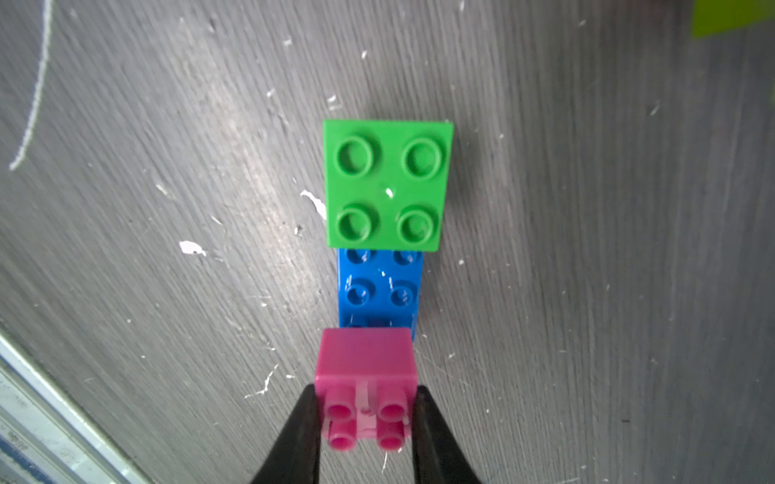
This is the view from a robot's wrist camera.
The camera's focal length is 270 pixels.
Query: How wide does the pink brick measure?
[a] 4.8 cm
[b] 7.3 cm
[c] 3.1 cm
[d] 2.0 cm
Result: [c]
Query: Guess how far the pink brick is from the lens.
[a] 8.7 cm
[b] 2.0 cm
[c] 4.1 cm
Result: [a]
